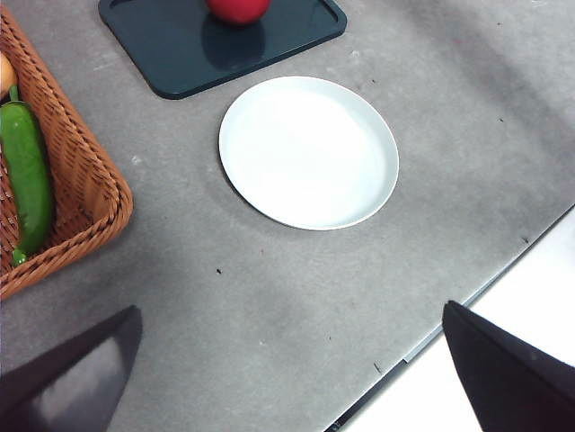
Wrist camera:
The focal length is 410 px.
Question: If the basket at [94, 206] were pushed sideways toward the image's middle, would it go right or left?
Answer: right

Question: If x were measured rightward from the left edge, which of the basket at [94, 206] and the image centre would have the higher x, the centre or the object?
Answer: the centre

